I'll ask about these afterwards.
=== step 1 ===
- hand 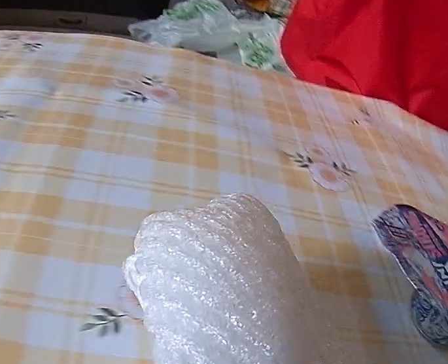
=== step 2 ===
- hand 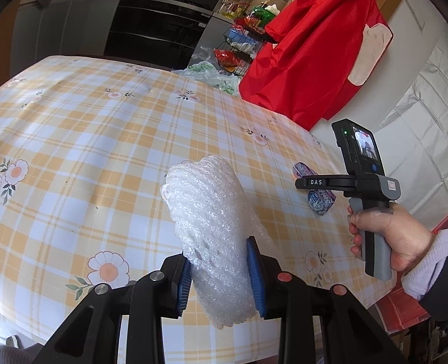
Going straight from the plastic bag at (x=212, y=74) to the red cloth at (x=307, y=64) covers 74.7 cm.
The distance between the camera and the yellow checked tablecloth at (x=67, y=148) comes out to 17.6 cm.
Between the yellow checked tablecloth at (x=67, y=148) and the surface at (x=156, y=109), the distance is 17.5 cm.
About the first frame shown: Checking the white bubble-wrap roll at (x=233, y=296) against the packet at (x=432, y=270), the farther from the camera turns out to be the packet.
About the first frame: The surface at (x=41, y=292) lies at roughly 18.9 cm from the camera.
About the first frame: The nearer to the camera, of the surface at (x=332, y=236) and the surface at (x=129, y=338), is the surface at (x=129, y=338).
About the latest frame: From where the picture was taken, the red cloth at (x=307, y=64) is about 44.4 cm away.
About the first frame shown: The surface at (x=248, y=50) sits 106.1 cm from the camera.
